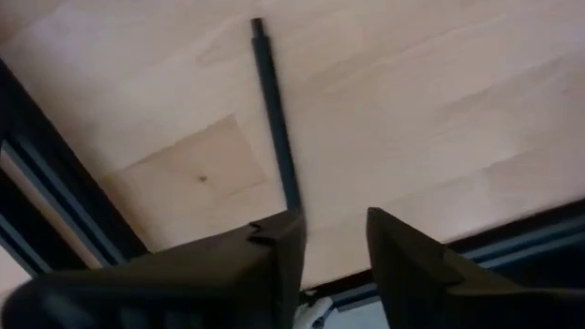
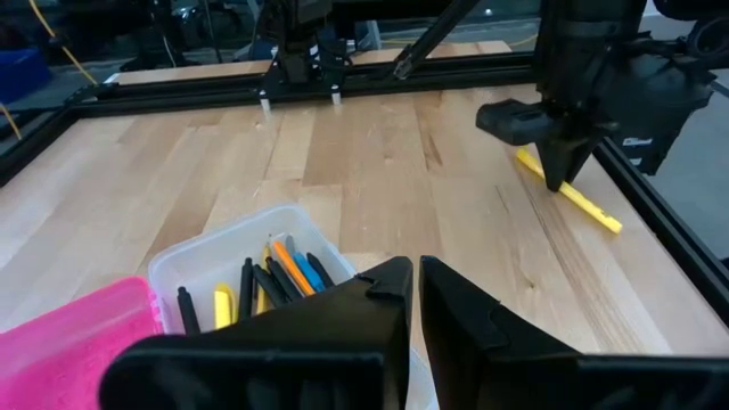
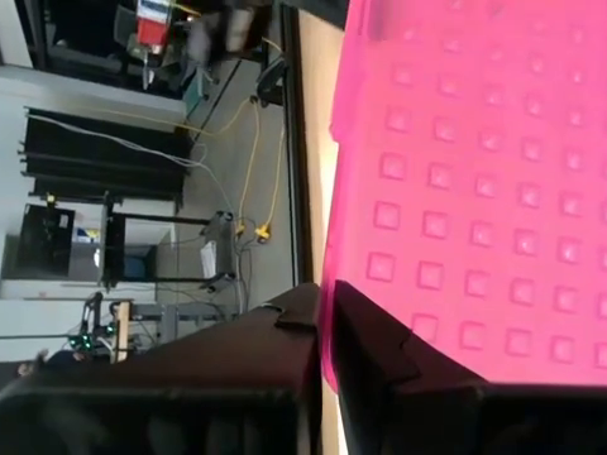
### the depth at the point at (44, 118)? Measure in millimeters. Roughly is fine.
4049 mm

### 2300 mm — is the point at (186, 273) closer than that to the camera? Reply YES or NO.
NO

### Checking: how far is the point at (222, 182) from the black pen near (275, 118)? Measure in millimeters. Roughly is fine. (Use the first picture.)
56 mm

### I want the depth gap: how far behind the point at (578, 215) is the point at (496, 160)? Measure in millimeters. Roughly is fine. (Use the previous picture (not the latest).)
75 mm

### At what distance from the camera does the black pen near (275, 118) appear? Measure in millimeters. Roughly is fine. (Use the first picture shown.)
179 mm

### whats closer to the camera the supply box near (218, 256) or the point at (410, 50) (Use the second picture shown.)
The supply box near (218, 256)

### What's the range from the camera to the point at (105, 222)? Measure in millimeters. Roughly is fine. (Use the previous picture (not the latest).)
393 mm

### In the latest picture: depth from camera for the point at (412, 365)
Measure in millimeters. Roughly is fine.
64 mm

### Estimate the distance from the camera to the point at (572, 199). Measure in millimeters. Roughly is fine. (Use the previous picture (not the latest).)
360 mm

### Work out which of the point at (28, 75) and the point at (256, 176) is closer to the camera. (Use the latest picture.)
The point at (256, 176)

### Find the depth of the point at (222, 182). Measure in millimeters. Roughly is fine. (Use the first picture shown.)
198 mm

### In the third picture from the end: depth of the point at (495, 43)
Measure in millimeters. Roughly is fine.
163 mm

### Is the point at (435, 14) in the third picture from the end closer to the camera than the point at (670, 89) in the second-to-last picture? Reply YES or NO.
YES

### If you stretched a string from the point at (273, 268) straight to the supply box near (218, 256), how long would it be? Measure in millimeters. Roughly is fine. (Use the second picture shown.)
56 mm

